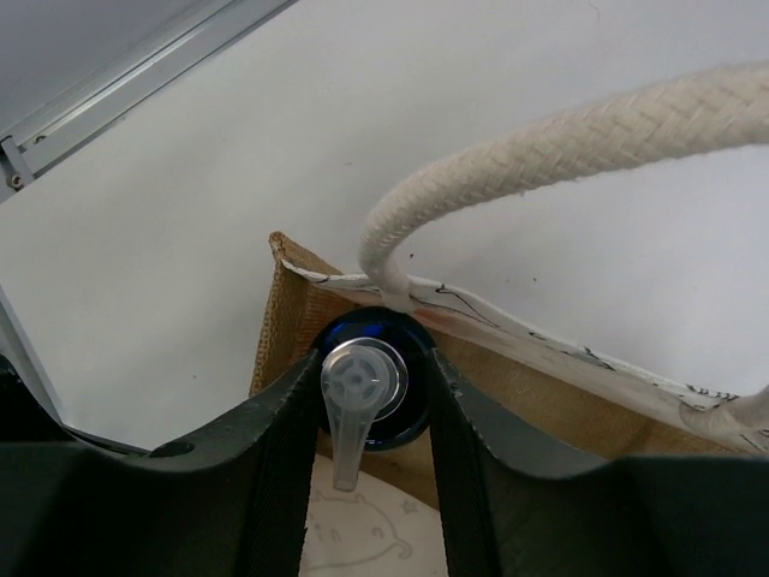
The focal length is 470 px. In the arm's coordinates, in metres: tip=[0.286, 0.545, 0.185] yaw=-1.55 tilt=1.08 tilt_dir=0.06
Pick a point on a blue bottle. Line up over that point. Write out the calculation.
Blue bottle: at (409, 423)
Spot straight below the gripper: (372, 356)
Offset right in the image: about 0.011 m
Offset up in the image: about -0.021 m
Image right, in the arm's axes = (cos(yaw), sin(yaw)) = (cos(-1.55), sin(-1.55)) = (0.021, -1.000)
Image up, in the arm's axes = (-sin(yaw), cos(yaw)) = (1.000, 0.021)
Move = offset right * image right + offset up * image up = 0.011 * (0.021, -1.000) + (-0.021) * (1.000, 0.021) = (-0.021, -0.011) m
Target = tip + move = (0.286, 0.545) + (-0.021, -0.011) = (0.265, 0.534) m
Length of the move = sqrt((-0.021)^2 + (-0.011)^2) = 0.024 m
Lined up before moving (within 0.02 m)? 0.024 >= 0.02, so no
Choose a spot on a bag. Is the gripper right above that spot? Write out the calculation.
Bag: at (517, 391)
Spot straight below the gripper: (372, 356)
Offset right in the image: about 0.077 m
Offset up in the image: about -0.011 m
Image right, in the arm's axes = (cos(yaw), sin(yaw)) = (cos(-1.55), sin(-1.55)) = (0.021, -1.000)
Image up, in the arm's axes = (-sin(yaw), cos(yaw)) = (1.000, 0.021)
Move = offset right * image right + offset up * image up = 0.077 * (0.021, -1.000) + (-0.011) * (1.000, 0.021) = (-0.009, -0.077) m
Target = tip + move = (0.286, 0.545) + (-0.009, -0.077) = (0.277, 0.468) m
Length of the move = sqrt((-0.009)^2 + (-0.077)^2) = 0.078 m
Lined up (within 0.02 m)? 0.078 >= 0.02, so no
